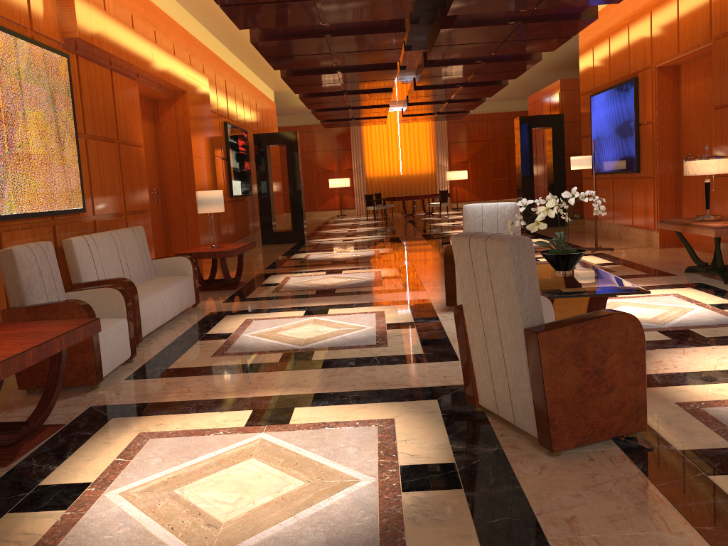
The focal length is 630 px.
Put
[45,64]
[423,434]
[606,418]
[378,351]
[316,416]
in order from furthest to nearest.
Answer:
[45,64] → [378,351] → [316,416] → [423,434] → [606,418]

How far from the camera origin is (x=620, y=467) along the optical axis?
8.52 ft

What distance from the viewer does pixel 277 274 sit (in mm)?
9226

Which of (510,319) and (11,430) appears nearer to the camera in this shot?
(510,319)

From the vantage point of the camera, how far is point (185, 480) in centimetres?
273

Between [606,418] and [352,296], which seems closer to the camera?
[606,418]

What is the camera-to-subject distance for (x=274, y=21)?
7.75 meters

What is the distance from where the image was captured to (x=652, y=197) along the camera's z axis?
937 centimetres

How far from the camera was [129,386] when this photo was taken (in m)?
4.15

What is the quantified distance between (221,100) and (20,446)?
9.66 meters

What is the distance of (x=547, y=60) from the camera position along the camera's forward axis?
54.6ft

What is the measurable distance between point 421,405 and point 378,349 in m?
1.25

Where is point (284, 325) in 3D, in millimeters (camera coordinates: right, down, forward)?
(-723, 706, 5692)

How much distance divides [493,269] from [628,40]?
860cm

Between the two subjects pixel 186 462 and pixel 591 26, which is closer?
pixel 186 462

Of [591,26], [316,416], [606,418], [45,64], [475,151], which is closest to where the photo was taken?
[606,418]

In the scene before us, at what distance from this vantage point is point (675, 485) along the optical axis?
2419mm

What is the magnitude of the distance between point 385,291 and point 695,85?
5322 mm

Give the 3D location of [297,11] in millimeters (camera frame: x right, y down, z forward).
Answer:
(-775, -2761, 7347)

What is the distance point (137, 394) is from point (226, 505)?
174 cm

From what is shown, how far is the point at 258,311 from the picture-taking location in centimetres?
648

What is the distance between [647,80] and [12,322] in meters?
8.85

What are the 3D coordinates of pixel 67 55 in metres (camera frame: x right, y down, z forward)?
(-2.71, -1.76, 5.76)
